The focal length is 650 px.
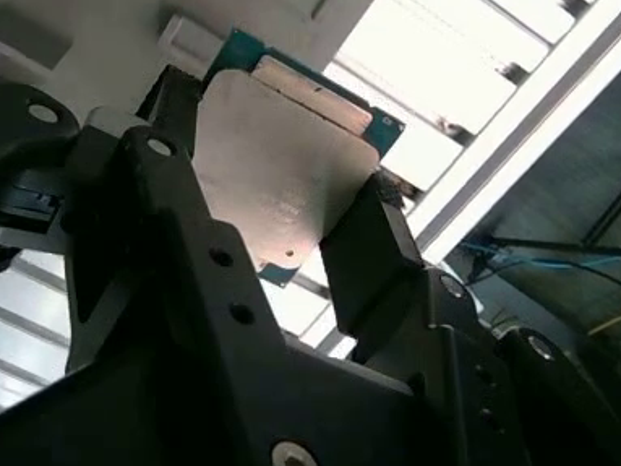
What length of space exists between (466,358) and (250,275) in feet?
0.12

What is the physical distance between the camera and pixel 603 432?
4.18 inches

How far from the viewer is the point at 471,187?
35.5cm

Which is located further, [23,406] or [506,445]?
[506,445]

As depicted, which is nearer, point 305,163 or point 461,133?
point 305,163

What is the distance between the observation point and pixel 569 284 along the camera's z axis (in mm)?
1423

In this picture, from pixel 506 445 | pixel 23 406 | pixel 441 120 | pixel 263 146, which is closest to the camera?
pixel 23 406

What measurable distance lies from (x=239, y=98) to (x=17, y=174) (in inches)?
2.17

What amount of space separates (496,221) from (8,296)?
1139 millimetres

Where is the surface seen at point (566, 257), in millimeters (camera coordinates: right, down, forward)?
(503, 45, 1347)

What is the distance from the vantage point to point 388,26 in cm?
30.4

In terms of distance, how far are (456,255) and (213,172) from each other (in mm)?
1272

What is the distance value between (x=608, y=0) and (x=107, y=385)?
1.019 feet

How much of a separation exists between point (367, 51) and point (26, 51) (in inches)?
6.17

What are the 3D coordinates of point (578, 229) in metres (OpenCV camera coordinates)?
(0.544, -0.010, 1.391)

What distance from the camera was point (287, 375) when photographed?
76 mm

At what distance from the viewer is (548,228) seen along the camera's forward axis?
1.38 m

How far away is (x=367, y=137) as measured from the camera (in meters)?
0.15

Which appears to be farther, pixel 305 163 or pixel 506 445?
pixel 305 163

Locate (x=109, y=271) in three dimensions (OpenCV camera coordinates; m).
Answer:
(-0.032, 0.006, 0.099)

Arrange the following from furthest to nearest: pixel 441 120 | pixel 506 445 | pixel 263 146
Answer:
pixel 441 120 → pixel 263 146 → pixel 506 445

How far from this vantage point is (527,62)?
0.32m

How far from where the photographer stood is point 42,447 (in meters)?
0.06
